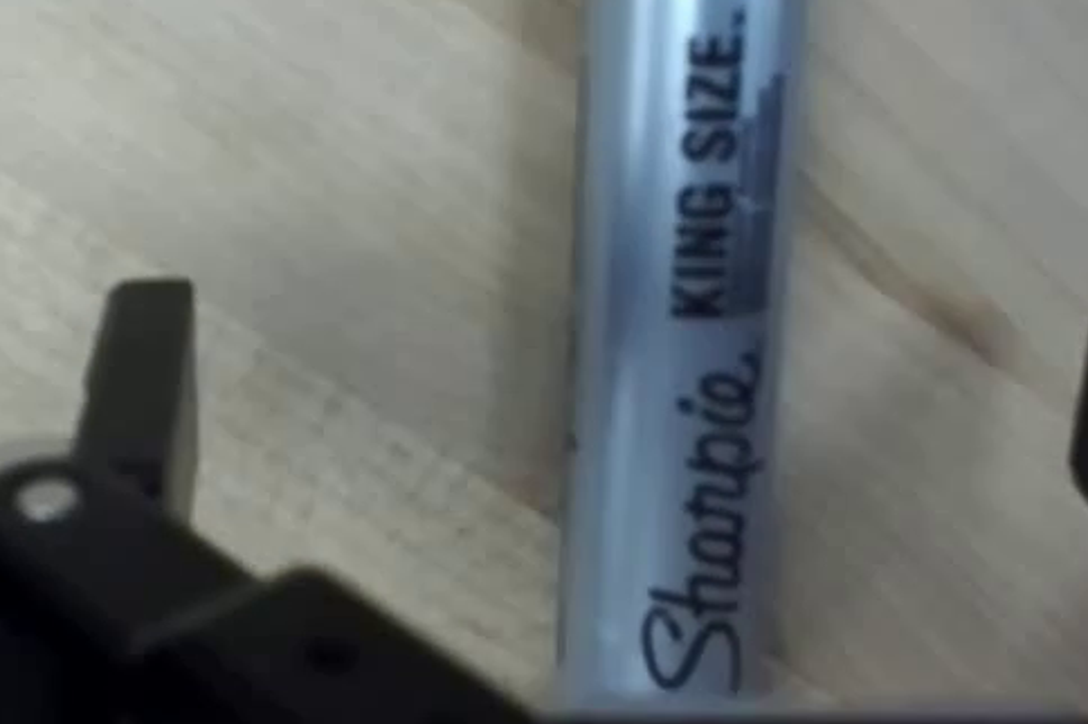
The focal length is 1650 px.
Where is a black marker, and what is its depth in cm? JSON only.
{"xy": [684, 329], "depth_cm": 15.7}
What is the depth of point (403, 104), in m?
0.17
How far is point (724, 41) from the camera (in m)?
0.15
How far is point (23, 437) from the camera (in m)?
0.18
